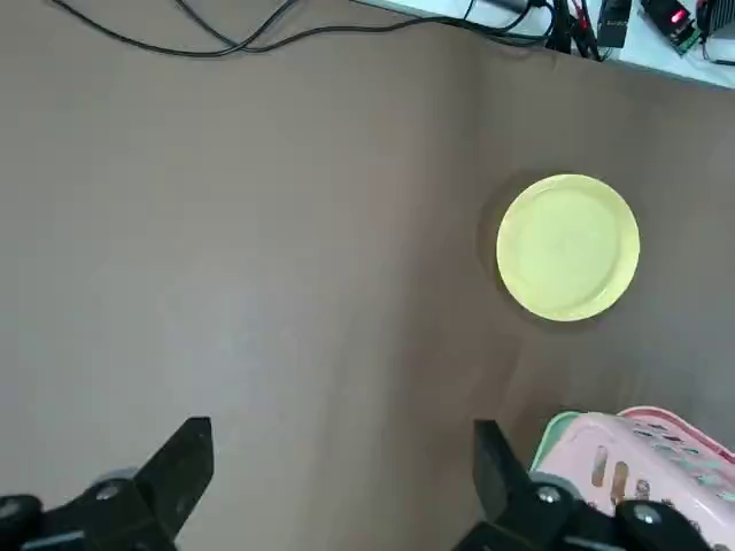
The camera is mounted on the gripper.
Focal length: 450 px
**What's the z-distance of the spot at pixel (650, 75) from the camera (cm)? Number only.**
57.2

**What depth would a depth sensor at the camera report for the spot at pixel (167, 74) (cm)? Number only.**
54.8

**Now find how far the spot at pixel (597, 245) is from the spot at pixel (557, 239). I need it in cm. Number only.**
5.4

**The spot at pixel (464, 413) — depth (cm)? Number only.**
58.8

